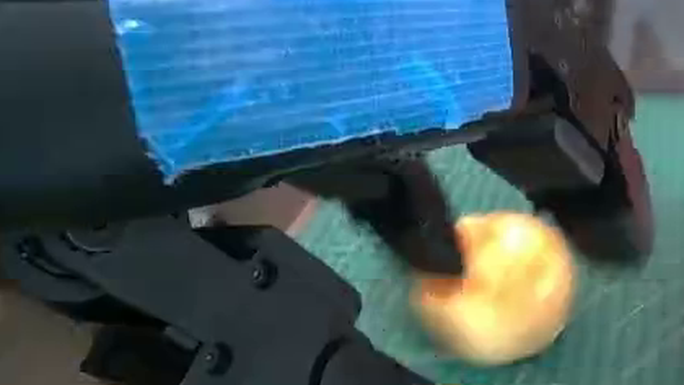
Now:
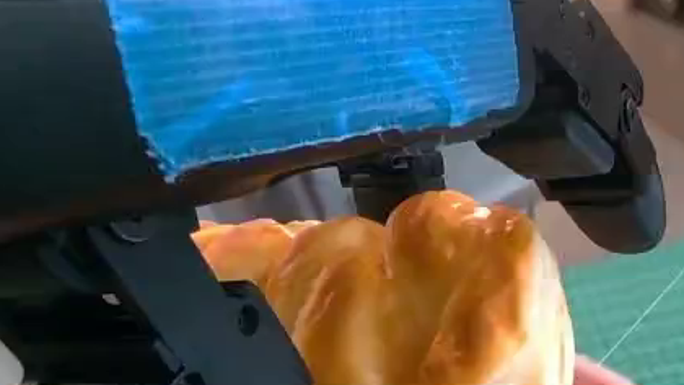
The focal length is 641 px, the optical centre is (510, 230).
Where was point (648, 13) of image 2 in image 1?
out of view
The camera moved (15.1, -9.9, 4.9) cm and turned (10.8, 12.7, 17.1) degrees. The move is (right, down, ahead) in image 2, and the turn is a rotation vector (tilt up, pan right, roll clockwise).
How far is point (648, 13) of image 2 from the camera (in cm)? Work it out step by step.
Same point in image 1: out of view, so can't triangulate
Depth ≈ 326.3 cm
